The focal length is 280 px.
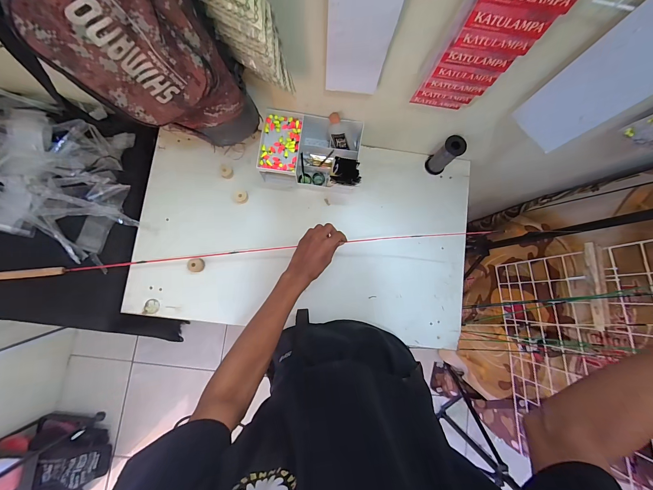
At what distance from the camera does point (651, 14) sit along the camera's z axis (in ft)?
1.048

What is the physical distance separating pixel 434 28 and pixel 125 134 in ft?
2.282

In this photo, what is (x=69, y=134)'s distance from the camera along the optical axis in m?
0.675

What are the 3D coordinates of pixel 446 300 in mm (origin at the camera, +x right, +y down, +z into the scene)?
(299, 139, 700)

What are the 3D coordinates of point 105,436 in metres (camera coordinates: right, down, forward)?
(-0.923, 0.798, 1.173)

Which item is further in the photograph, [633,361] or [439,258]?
[439,258]

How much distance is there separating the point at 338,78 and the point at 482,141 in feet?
1.212

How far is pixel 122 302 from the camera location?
66.2cm

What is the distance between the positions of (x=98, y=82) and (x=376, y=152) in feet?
1.875

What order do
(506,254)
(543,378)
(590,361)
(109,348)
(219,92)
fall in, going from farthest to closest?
(109,348), (506,254), (543,378), (590,361), (219,92)

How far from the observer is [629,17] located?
33.4 cm

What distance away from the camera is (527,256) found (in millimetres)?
960

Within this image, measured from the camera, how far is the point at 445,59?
0.416m

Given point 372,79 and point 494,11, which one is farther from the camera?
point 372,79

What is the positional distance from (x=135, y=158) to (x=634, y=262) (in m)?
1.144

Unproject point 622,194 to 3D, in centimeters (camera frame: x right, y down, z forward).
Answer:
(70.4, -12.0, 66.8)

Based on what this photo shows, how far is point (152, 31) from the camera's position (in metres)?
0.327

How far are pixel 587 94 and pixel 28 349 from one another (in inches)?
67.83

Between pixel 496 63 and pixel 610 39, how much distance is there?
12.8cm

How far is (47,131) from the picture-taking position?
0.674 metres

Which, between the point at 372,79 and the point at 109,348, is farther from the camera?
the point at 109,348

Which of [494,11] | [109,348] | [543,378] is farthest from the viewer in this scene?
[109,348]

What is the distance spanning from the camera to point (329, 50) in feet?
1.466
